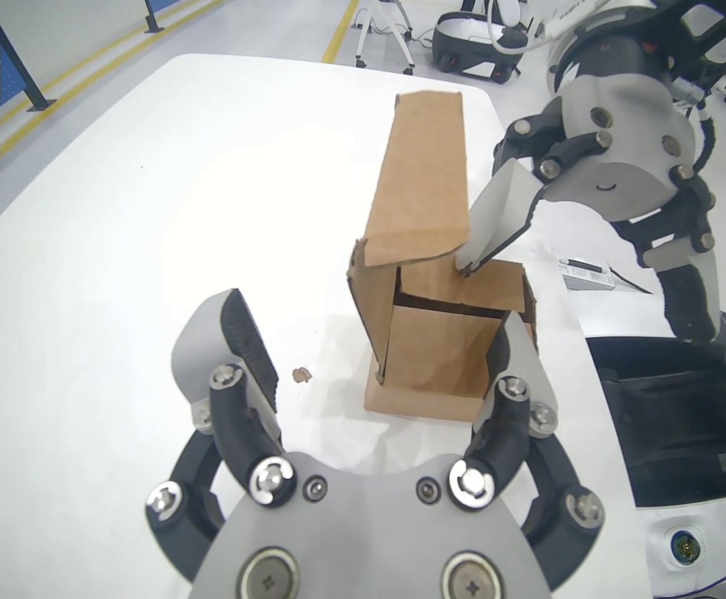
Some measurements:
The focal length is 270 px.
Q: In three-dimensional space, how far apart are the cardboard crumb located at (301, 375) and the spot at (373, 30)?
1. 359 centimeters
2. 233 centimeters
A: 1. 359 centimeters
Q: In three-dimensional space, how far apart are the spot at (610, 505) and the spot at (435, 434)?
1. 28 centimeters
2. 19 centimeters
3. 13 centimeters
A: 3. 13 centimeters
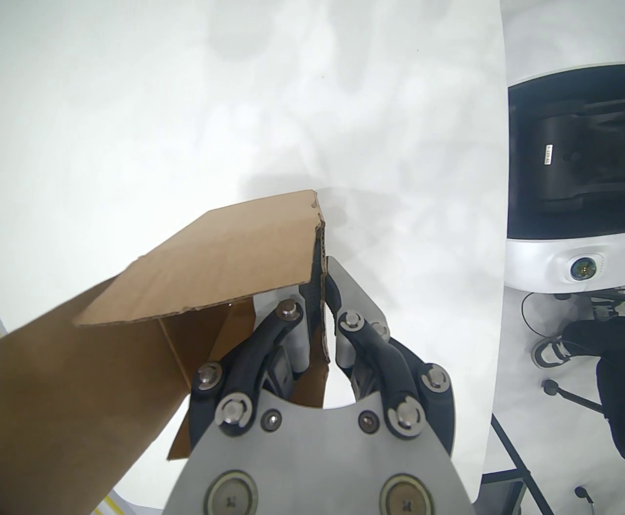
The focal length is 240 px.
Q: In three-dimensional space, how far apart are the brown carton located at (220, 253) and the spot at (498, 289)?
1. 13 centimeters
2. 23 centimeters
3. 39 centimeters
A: 2. 23 centimeters
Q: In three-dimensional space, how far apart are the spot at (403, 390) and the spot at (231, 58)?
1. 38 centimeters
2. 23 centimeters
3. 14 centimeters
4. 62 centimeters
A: 2. 23 centimeters
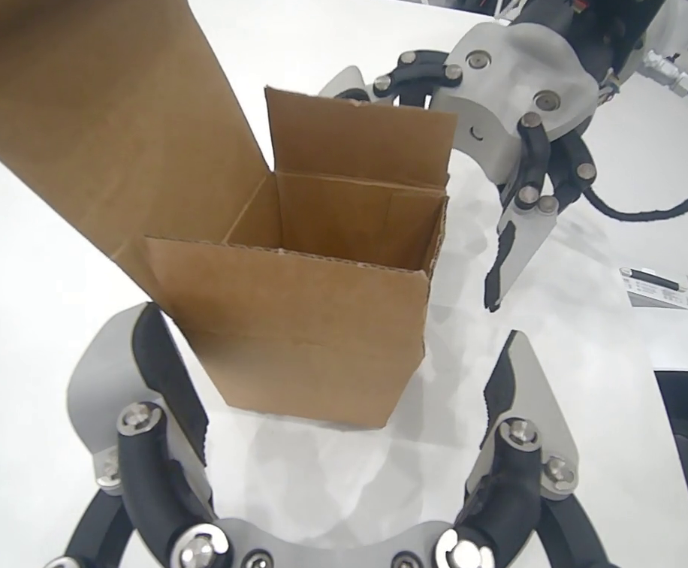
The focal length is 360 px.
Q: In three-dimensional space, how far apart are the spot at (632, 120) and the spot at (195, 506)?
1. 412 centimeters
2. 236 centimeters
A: 2. 236 centimeters
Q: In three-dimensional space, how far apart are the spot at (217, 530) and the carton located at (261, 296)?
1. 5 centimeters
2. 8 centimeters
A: 1. 5 centimeters
